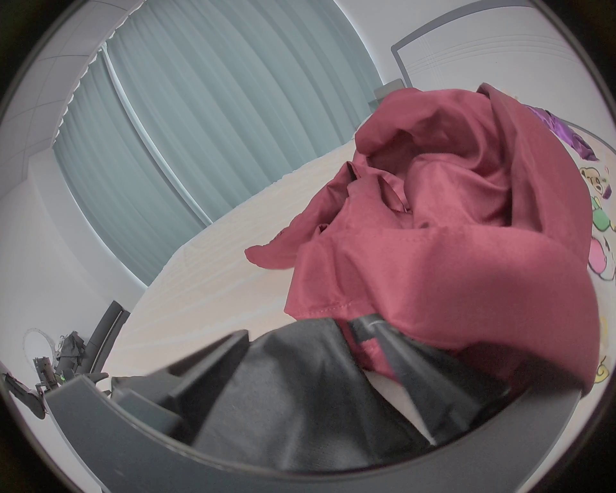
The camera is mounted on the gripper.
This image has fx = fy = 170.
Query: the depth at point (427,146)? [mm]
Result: That's 104 mm.
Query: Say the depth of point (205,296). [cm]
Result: Somewhere near 29.6 cm.
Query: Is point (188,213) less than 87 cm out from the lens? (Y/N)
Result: N.
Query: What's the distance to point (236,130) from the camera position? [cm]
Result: 102.8 cm from the camera.
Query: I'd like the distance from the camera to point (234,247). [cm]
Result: Looks like 41.9 cm.
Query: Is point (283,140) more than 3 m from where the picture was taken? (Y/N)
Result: N.
